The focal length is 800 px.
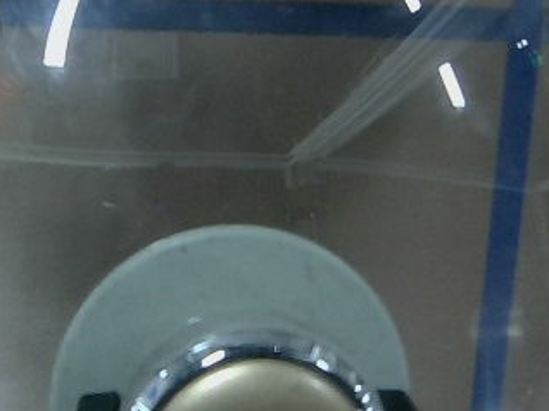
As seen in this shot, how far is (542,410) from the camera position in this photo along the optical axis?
0.278 m

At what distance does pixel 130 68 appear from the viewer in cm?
22.4

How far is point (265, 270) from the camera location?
150 mm

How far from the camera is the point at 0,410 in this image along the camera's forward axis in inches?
9.96

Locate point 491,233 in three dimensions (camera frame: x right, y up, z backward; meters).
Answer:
(0.067, -0.009, -0.260)

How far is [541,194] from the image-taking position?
258mm

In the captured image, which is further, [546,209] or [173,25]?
[546,209]

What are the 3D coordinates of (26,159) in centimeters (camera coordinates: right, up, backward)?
(-7.3, 1.3, -23.0)

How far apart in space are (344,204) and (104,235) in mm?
75

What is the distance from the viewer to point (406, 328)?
26.5 cm

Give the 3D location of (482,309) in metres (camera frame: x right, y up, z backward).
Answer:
(0.065, -0.033, -0.266)

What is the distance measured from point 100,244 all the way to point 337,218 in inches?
2.90

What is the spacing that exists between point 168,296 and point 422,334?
0.138 metres

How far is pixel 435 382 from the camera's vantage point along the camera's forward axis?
0.271 m

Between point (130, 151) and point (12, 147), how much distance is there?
0.035 meters

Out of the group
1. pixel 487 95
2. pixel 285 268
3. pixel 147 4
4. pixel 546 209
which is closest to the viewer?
pixel 285 268

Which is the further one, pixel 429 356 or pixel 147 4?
pixel 429 356

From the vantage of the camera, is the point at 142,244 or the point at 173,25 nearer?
the point at 173,25

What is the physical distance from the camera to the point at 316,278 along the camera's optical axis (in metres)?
0.152

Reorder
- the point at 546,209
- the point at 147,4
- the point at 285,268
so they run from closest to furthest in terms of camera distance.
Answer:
the point at 285,268
the point at 147,4
the point at 546,209

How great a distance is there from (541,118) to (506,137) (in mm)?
11

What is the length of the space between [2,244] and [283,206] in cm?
8.7

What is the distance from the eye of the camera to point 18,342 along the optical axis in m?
0.248
